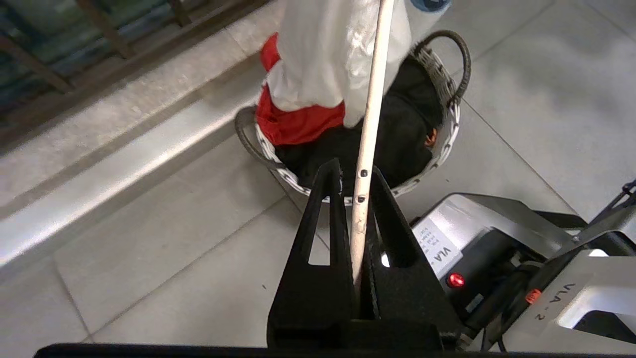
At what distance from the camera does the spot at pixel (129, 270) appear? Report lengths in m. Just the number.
0.834
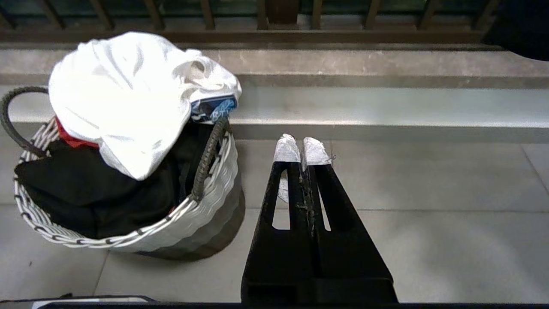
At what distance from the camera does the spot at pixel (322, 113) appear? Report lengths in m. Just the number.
0.821
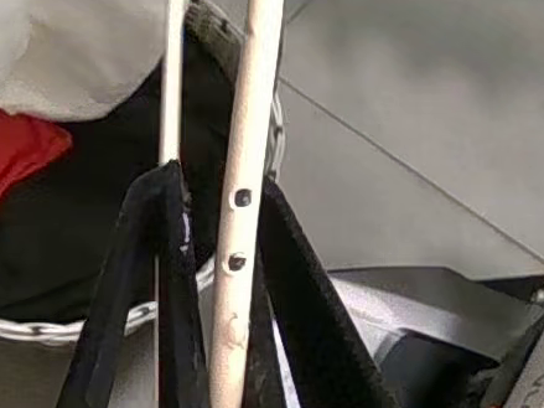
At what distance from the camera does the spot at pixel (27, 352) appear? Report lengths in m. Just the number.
0.906
